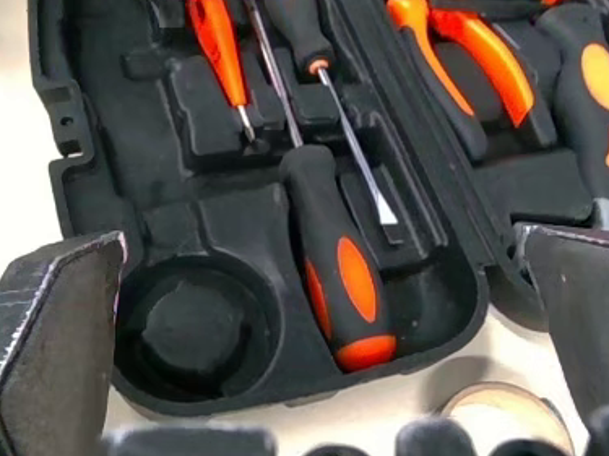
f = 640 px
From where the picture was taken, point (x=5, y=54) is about 26.8 cm away.
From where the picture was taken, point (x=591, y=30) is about 31.9 cm away.
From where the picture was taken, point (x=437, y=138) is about 26.5 cm away.
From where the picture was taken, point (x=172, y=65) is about 27.3 cm away.
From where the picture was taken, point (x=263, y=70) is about 28.5 cm away.
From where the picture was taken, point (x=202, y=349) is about 21.1 cm away.
